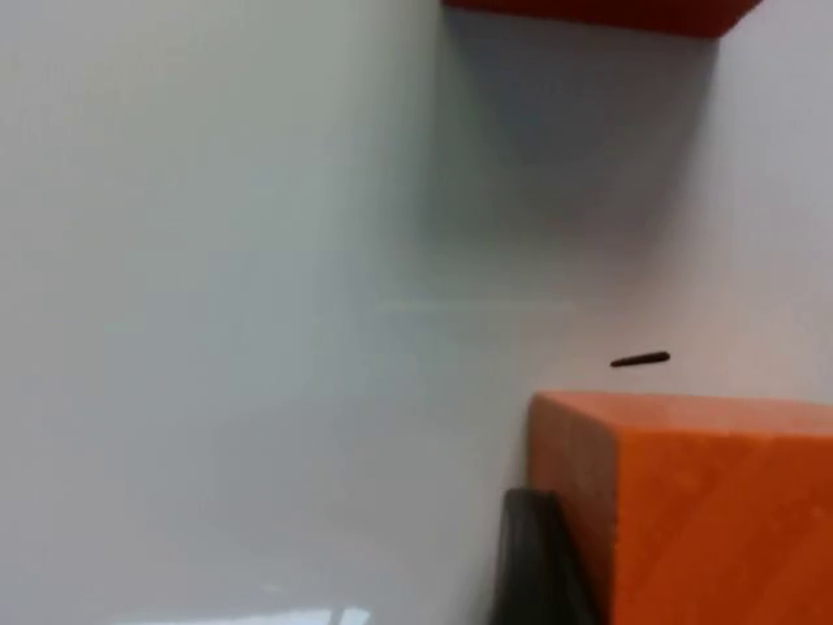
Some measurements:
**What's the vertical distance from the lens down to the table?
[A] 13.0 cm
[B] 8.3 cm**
A

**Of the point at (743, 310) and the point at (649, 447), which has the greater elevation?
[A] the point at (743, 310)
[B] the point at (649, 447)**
B

